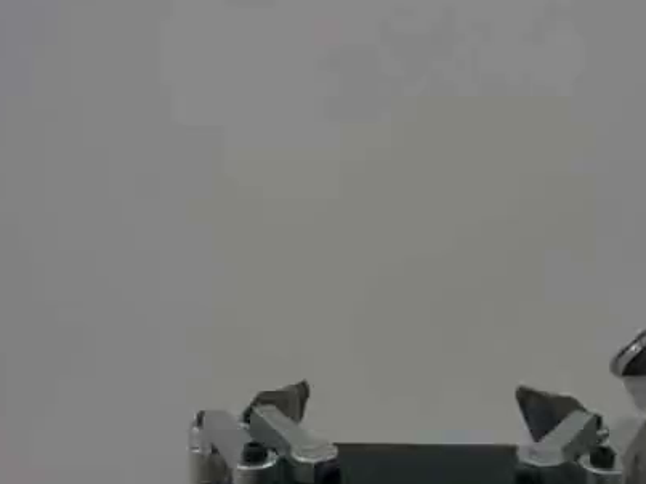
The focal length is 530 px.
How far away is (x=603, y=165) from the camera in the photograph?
0.74m

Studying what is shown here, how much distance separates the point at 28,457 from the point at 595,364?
0.75 meters

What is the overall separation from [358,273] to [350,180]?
128mm

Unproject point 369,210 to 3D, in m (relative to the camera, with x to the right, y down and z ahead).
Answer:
(0.065, -0.042, 0.723)

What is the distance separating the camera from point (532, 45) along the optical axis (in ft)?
2.50

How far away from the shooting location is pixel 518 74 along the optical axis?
0.76 metres

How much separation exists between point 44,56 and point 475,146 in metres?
0.58

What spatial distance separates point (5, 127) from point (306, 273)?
429 millimetres

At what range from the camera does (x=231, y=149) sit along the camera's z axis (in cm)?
72.9

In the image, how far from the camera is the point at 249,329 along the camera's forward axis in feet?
2.32

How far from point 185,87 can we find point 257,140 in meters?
0.12

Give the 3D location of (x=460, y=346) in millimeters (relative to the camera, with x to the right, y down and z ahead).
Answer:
(187, 142, 693)

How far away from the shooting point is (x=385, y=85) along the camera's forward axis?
0.74 metres

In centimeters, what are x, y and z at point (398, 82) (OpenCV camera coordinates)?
(10.8, -22.4, 74.7)

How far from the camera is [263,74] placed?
0.74 m

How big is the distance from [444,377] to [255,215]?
33.2 cm

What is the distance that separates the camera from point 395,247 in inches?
28.18

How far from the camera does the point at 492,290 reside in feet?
2.32
